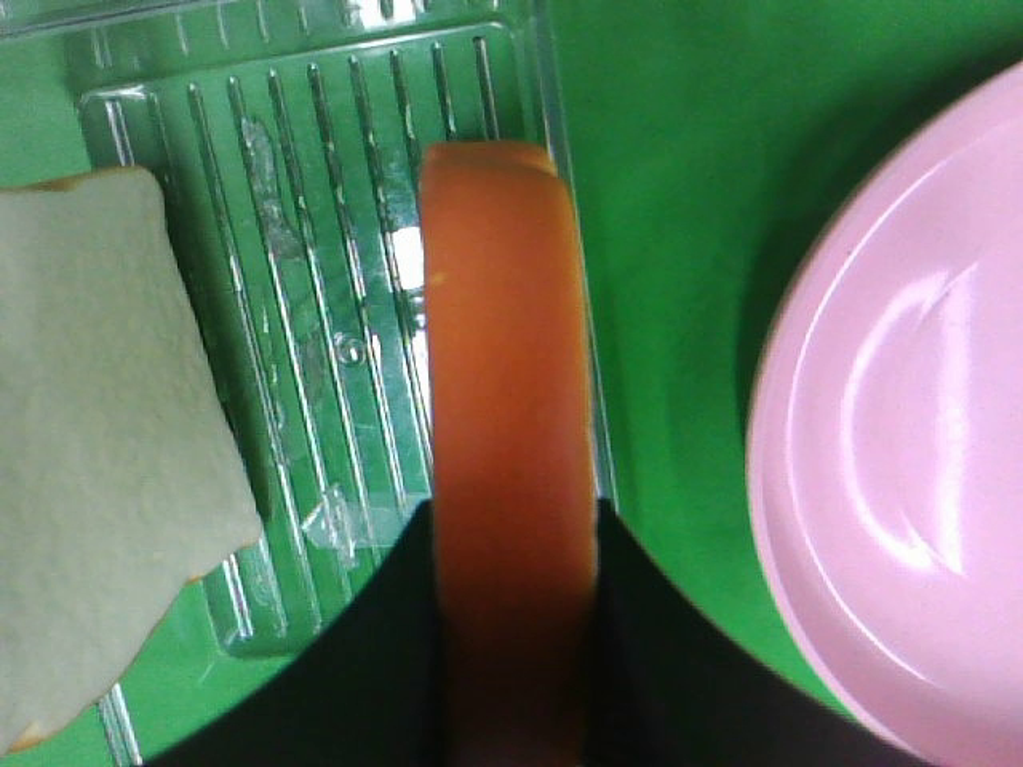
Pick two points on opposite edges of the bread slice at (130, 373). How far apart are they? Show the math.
Actual span ≈ 11.6 cm
Edge pixels: (130, 170), (130, 660)
Span in the image = 660 − 170 = 490 px
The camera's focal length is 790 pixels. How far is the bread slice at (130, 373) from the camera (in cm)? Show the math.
Depth = focal length × actual span / span in the image = 790 × 11.6 / 490 = 18.7 cm
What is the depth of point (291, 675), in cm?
7.4
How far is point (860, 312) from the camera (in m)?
0.206
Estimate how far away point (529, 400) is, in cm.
8.3
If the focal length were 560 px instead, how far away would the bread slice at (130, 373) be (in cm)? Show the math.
Depth = focal length × actual span / span in the image = 560 × 11.6 / 490 = 13.3 cm
